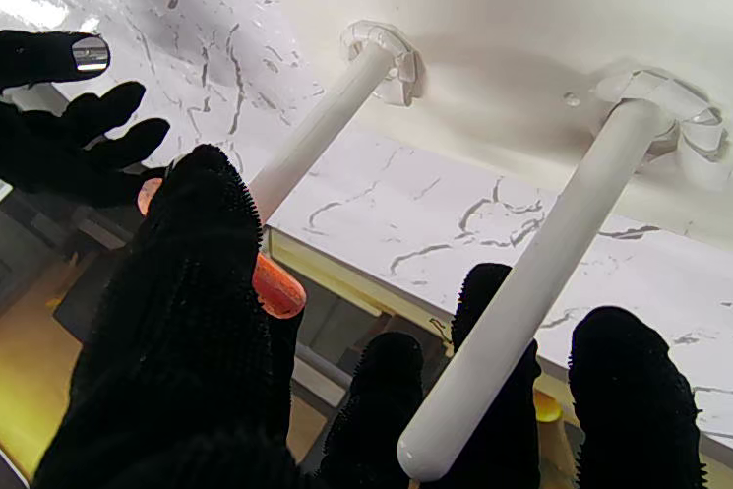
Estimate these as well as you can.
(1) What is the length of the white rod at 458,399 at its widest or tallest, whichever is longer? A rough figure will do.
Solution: 9 cm.
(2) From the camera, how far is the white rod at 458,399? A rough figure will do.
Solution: 10 cm.
